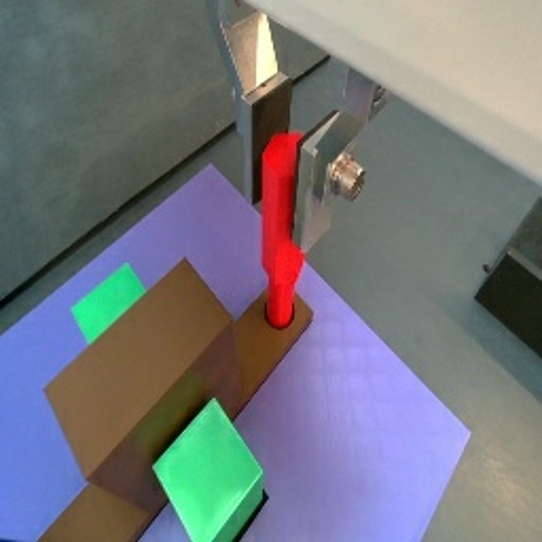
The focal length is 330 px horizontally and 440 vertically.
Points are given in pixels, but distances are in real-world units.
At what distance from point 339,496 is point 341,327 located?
0.074 metres

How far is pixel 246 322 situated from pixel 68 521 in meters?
0.114

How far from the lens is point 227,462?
0.410ft

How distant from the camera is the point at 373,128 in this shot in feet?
1.252

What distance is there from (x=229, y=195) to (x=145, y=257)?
73 millimetres

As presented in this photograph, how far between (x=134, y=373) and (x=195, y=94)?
0.289m

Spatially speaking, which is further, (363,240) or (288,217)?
(363,240)

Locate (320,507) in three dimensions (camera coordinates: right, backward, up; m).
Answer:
(0.029, -0.167, -0.089)

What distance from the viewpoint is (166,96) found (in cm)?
33.2

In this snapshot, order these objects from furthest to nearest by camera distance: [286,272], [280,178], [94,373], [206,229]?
1. [206,229]
2. [286,272]
3. [280,178]
4. [94,373]

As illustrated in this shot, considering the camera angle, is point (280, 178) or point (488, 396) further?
point (488, 396)

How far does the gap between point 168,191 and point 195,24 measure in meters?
0.135

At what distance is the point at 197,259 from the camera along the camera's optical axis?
233 mm

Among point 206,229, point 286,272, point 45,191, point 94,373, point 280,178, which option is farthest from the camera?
point 45,191

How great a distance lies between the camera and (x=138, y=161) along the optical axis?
0.323 meters

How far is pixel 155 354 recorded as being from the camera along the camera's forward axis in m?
0.117

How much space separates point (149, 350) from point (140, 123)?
0.255m

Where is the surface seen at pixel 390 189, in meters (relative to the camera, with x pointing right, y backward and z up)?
(0.130, -0.340, 0.065)

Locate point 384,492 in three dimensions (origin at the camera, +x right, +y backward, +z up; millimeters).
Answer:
(62, -170, -85)

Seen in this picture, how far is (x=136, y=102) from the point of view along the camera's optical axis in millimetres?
318

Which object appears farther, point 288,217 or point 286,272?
point 286,272

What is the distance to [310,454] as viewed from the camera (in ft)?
0.586

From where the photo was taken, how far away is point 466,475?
0.224 meters
